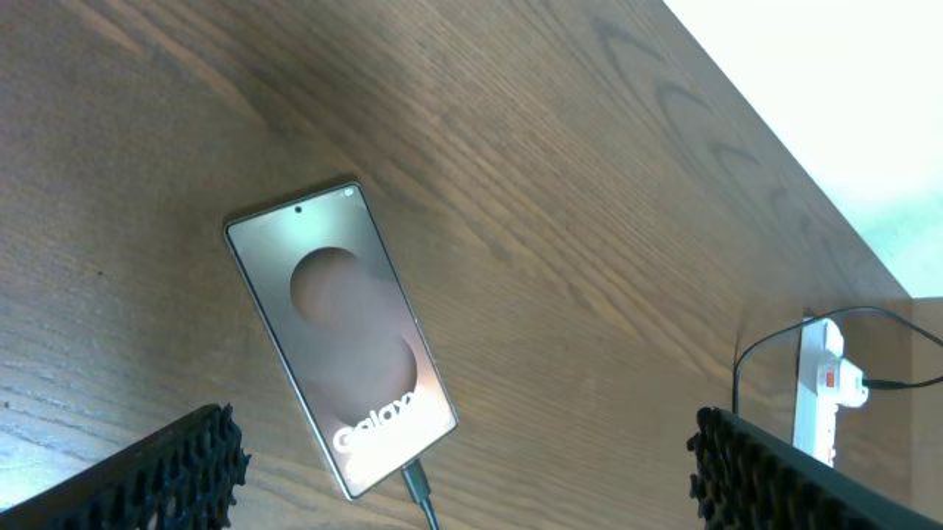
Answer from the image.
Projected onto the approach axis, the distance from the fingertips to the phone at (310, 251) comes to 164 mm.
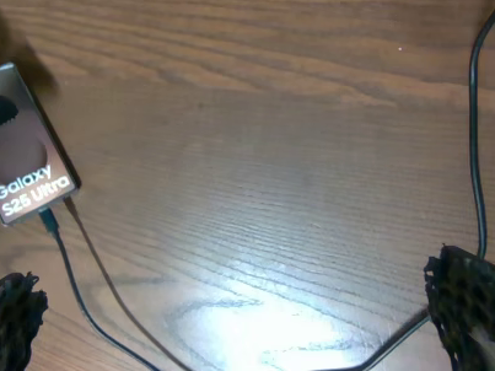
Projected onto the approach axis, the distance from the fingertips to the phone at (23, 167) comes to 283 mm.
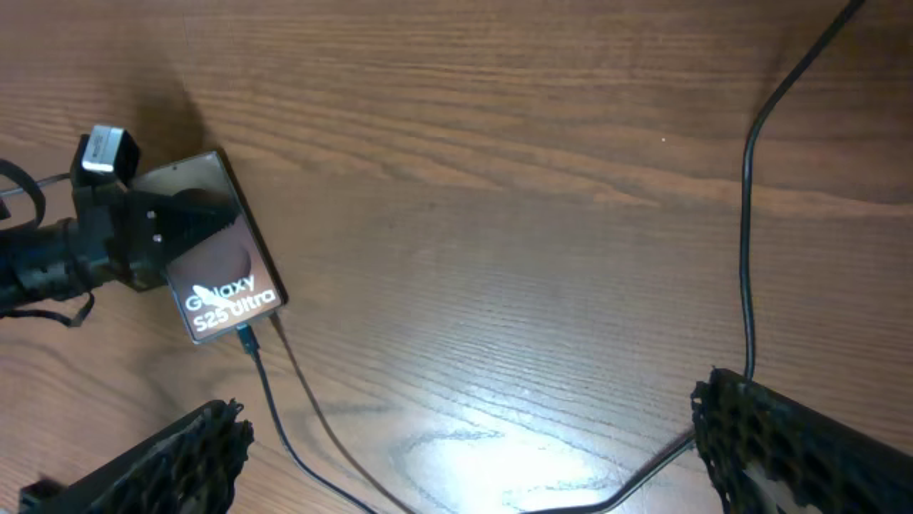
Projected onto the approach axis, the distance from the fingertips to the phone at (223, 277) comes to 281 mm.
